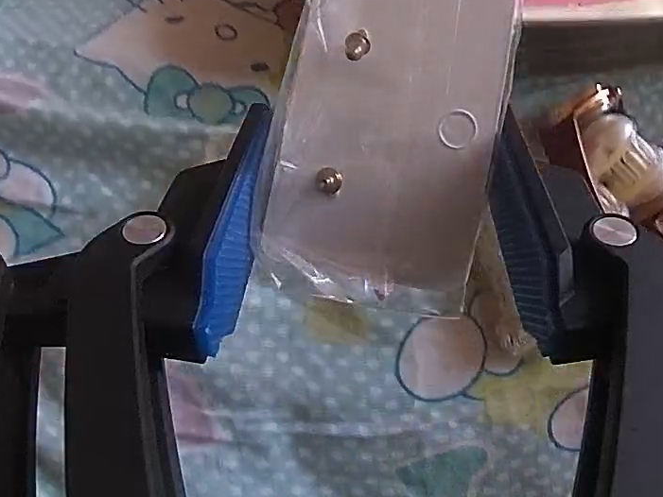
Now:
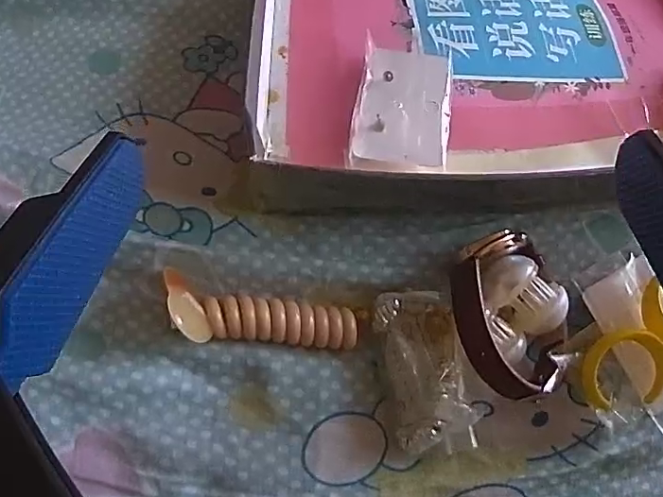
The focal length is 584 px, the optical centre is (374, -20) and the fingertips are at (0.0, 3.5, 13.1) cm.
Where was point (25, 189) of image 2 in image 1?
[44, 86]
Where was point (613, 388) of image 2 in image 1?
out of view
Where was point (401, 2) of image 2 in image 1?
out of view
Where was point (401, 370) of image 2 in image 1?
[496, 257]
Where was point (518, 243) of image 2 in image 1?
[613, 100]
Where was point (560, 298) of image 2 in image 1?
[661, 160]
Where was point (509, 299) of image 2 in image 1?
[610, 162]
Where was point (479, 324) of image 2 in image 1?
[583, 191]
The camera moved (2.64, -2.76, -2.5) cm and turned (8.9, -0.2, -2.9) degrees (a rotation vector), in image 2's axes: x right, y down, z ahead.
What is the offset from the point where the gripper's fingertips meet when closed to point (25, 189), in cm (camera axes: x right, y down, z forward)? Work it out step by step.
Same point in image 1: (44, 86)
Lens distortion: too large to triangulate
Depth by eye: about 20.2 cm
Right of the camera: about -14.7 cm
Down from the camera: about 8.8 cm
Offset = (right, down, depth) - fingertips = (-14.7, 8.8, 20.2) - (0.0, 3.5, 13.1) = (-14.7, 5.3, 7.1) cm
Would closing now pinch that exact spot? no
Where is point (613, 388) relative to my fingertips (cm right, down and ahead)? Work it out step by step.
Same point in image 1: out of view, so can't triangulate
Depth by eye: about 17.4 cm
Right of the camera: about 9.4 cm
Down from the camera: about 16.1 cm
Offset = (right, down, depth) - fingertips = (9.4, 16.1, 17.4) - (0.0, 3.5, 13.1) = (9.4, 12.6, 4.3) cm
Would closing now pinch that exact spot? no
